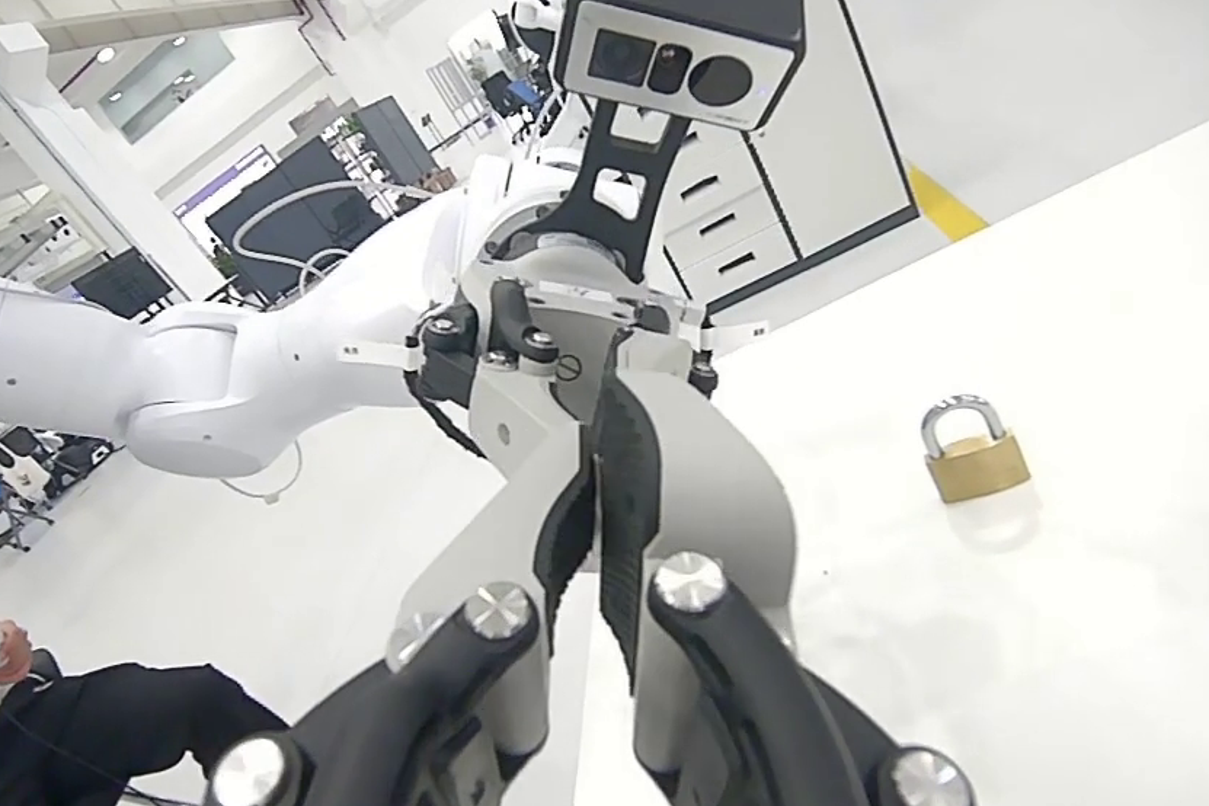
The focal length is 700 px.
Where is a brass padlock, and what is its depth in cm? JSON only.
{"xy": [975, 467], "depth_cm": 36.1}
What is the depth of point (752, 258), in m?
2.246
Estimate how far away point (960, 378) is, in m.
0.445
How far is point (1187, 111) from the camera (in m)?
1.737
